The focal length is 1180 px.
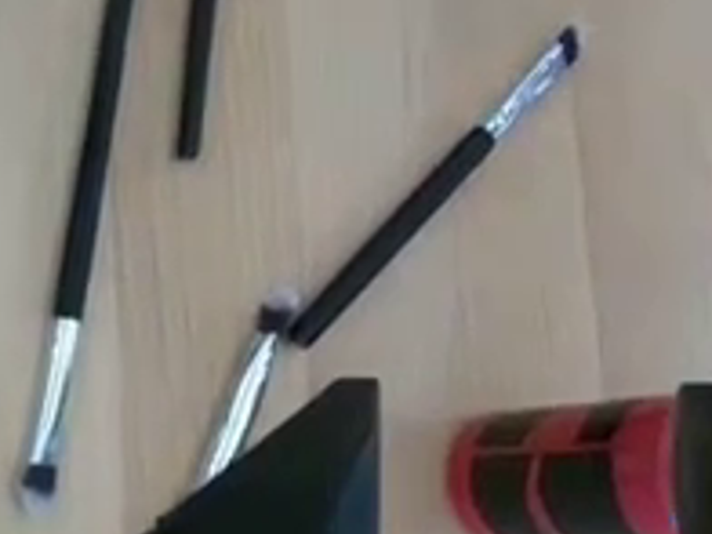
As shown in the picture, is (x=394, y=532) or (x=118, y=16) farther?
(x=394, y=532)

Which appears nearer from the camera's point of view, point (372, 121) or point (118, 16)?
point (118, 16)

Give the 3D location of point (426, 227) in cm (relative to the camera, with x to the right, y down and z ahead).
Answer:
(1.9, -1.1, 31.0)

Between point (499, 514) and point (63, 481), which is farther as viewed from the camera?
point (499, 514)

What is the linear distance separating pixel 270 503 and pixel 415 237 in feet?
0.76

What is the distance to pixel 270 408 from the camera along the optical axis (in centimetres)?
27.8

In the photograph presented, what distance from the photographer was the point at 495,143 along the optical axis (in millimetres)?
320

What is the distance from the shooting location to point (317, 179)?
29.5cm

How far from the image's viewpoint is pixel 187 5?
0.930ft

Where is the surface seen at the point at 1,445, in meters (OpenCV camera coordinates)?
(-0.071, 0.036, 0.246)

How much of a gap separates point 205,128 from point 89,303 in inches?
1.99

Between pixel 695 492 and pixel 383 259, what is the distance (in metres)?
0.20

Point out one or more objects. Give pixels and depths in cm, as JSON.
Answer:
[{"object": "small red bottle", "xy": [564, 477], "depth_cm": 26.2}]

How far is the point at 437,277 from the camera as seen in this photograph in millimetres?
309

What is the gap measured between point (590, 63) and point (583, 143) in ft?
0.09

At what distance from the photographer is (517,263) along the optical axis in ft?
1.06

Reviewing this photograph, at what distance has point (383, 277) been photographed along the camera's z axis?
300 millimetres

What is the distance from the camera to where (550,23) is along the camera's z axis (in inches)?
13.60
